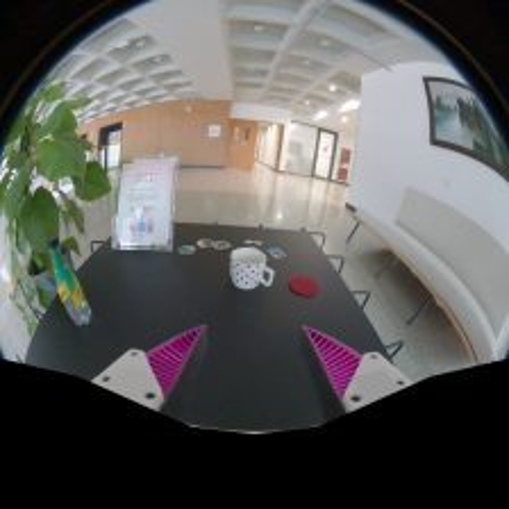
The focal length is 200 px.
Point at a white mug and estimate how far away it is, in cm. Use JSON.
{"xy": [248, 271], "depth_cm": 49.0}
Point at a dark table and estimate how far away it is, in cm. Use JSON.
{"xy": [228, 341], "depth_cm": 36.5}
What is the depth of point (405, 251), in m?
1.096
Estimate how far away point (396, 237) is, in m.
1.218
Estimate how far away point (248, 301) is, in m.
0.484
